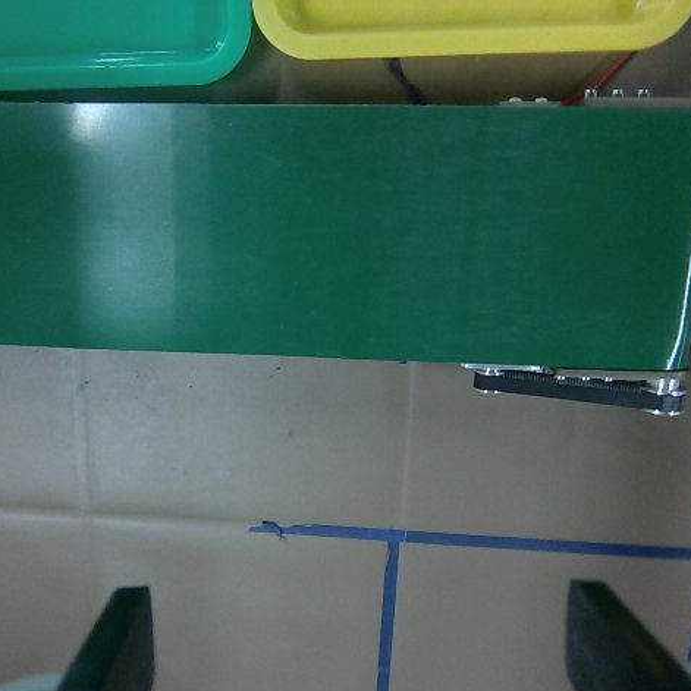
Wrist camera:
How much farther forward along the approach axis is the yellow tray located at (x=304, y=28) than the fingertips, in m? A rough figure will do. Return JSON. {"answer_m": 0.28}
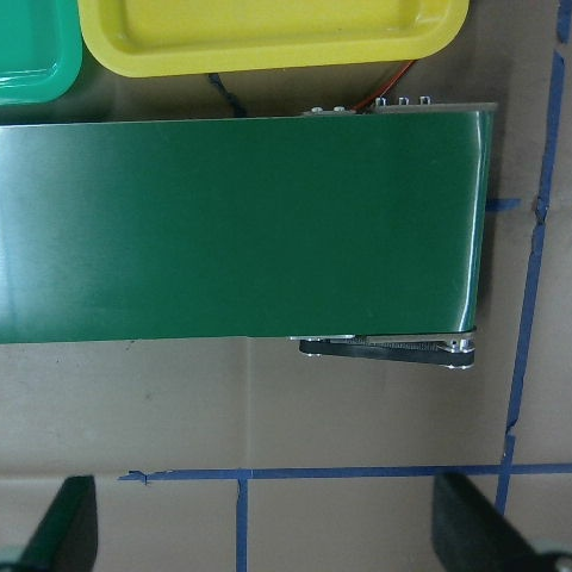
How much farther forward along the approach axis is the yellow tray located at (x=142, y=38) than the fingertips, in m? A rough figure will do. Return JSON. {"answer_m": 0.26}
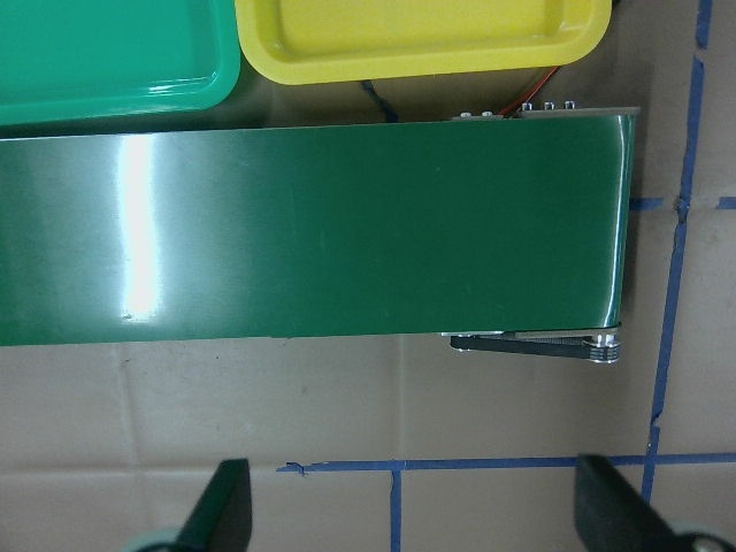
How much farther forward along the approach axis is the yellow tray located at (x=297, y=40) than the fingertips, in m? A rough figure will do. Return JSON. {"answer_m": 0.26}
